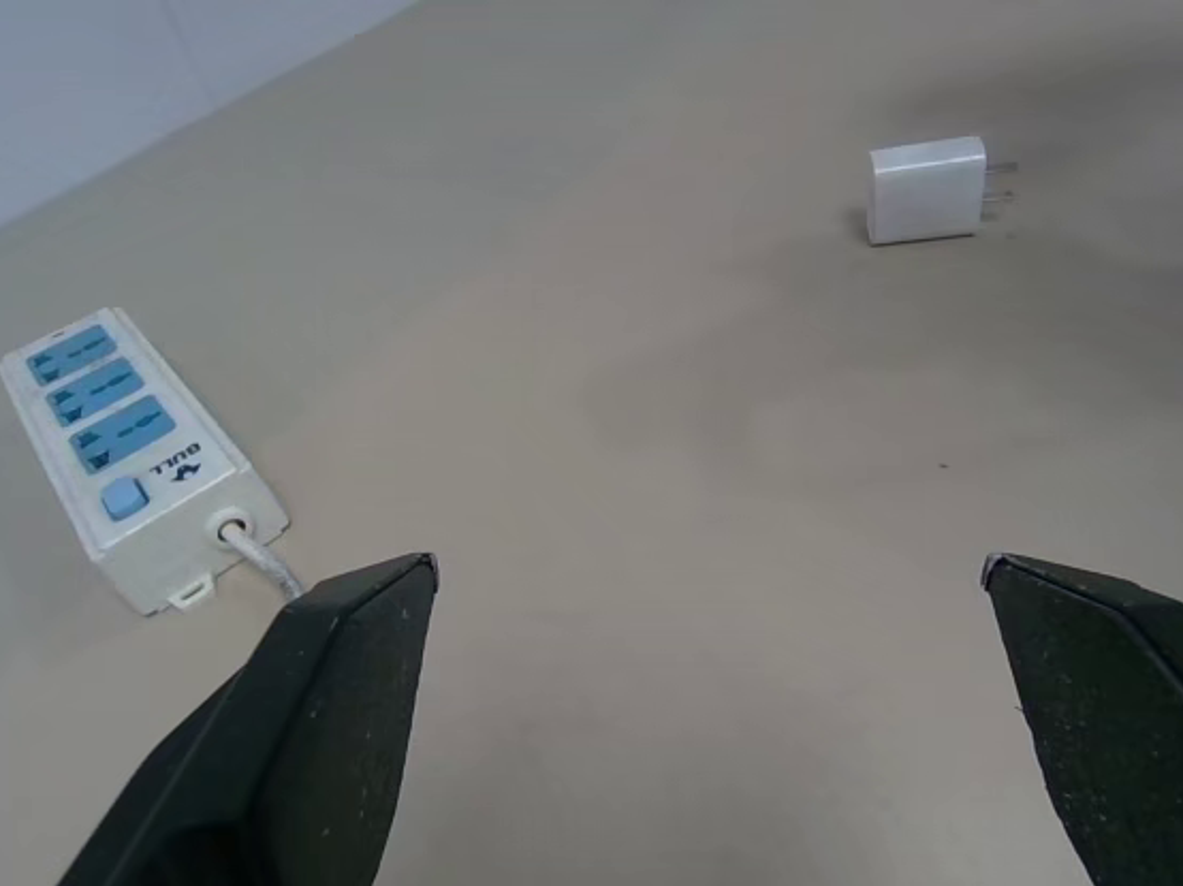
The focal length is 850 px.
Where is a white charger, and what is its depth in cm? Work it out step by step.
Pixel: (923, 182)
Edge pixels: (870, 197), (984, 183)
Size in pixels = √((984 - 870)² + (197 - 183)²) = 115 px
Real size ≈ 4.4 cm
Distance from the camera = focal length × real size / size in pixels = 850 × 4.4 / 115 = 32.5 cm
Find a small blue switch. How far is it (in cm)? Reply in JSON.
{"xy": [122, 496], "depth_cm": 26.9}
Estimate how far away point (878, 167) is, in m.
0.330
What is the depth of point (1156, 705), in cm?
7.2
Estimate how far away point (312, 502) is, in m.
0.307
